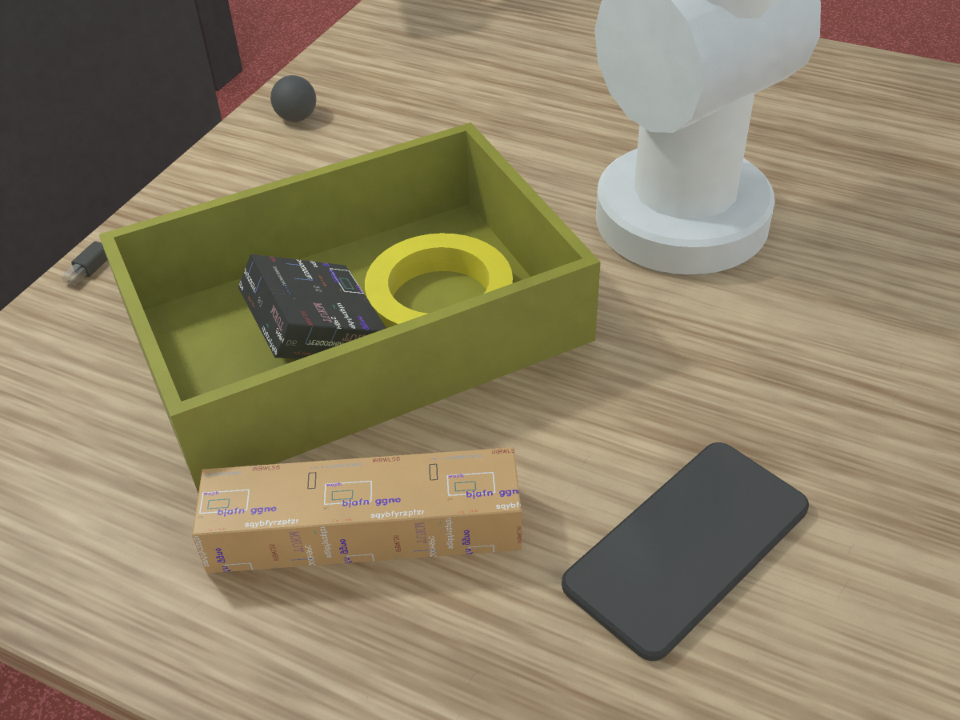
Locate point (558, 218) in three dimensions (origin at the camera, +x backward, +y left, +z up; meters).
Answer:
(-0.755, -0.057, 0.101)

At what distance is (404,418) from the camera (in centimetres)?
72.4

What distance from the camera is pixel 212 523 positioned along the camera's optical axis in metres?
0.616

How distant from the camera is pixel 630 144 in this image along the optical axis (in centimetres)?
95.1

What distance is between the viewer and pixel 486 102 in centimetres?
100.9

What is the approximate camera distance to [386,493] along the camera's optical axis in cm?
62.8

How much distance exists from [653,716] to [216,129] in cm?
68.1

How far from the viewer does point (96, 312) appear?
81.2cm

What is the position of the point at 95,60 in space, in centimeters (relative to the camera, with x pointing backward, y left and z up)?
(-130.5, 47.7, 37.2)

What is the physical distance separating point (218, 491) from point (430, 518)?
0.130 metres

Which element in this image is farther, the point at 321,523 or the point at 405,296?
the point at 405,296

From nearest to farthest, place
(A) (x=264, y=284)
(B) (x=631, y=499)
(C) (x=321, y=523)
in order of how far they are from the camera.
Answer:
1. (C) (x=321, y=523)
2. (B) (x=631, y=499)
3. (A) (x=264, y=284)

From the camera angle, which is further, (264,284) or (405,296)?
(405,296)

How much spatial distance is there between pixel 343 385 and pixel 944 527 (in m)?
0.385

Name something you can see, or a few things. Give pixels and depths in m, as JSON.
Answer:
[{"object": "phone", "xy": [684, 550], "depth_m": 0.631}, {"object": "box", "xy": [306, 305], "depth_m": 0.726}]

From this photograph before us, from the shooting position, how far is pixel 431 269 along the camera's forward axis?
82.7cm

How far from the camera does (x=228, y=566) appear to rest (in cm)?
63.5

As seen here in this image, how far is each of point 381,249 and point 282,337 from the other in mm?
173
